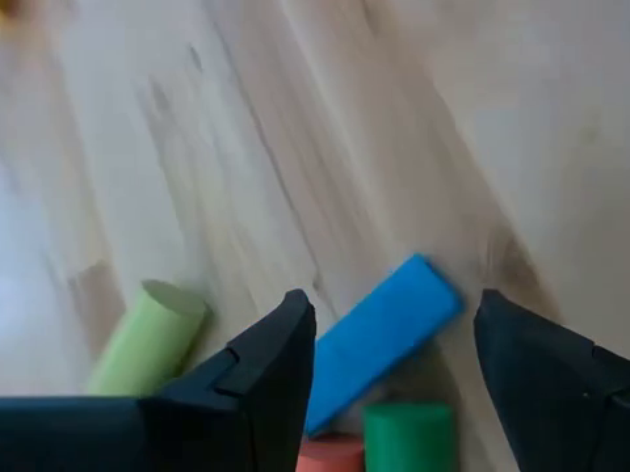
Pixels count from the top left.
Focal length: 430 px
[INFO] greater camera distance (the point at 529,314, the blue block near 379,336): The blue block near 379,336.
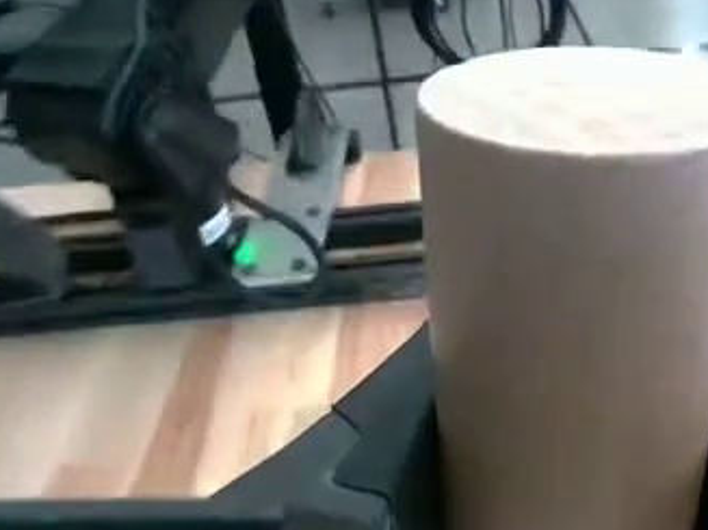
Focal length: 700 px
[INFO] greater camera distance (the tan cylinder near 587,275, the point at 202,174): The point at 202,174.
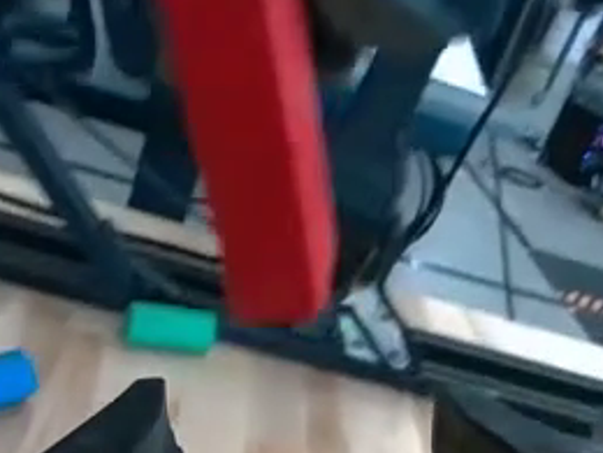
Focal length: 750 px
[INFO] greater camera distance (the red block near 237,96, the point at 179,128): The point at 179,128.
